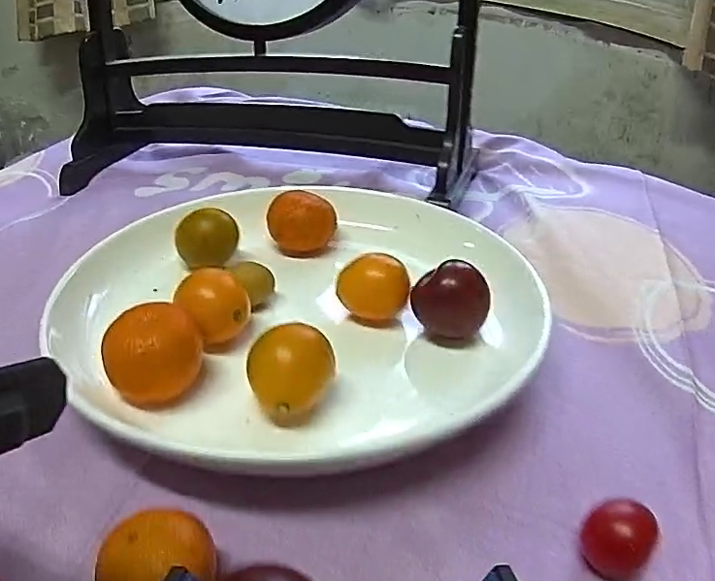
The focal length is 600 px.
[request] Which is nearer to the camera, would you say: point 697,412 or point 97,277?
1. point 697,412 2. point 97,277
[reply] 1.
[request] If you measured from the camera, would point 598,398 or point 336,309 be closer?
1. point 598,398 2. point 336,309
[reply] 1.
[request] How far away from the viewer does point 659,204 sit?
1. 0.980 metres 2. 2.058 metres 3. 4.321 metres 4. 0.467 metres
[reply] 4.
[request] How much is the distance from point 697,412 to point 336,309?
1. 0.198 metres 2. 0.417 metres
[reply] 1.
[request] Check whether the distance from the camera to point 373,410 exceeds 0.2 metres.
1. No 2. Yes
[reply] 2.
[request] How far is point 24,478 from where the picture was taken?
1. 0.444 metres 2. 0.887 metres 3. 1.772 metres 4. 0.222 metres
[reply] 4.
